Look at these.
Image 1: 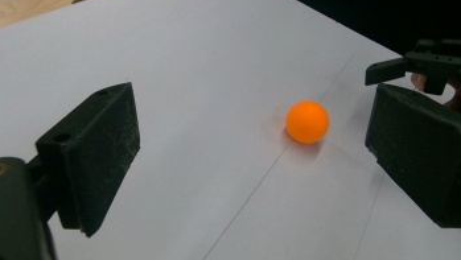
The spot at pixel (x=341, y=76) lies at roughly 36.9 cm from the camera.
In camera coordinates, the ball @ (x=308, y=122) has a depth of 25.4 cm.
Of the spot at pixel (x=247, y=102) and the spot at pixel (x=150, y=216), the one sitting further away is the spot at pixel (x=247, y=102).
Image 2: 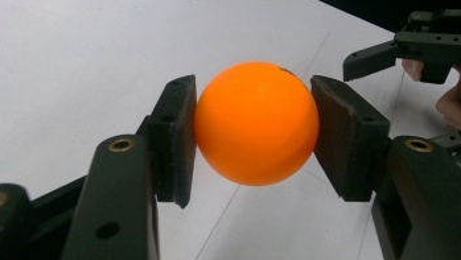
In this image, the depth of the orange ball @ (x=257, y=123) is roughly 7.4 cm.
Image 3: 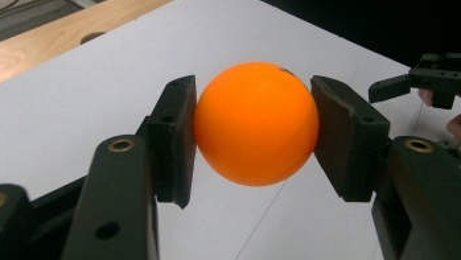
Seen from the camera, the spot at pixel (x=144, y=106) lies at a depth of 30.8 cm.
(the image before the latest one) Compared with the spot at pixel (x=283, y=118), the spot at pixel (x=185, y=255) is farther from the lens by 9.9 cm.
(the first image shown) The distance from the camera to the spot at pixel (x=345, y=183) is 26.3 cm.
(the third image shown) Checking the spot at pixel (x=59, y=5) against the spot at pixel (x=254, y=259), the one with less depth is the spot at pixel (x=254, y=259).
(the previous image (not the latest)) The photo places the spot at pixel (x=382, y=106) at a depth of 27.7 cm.
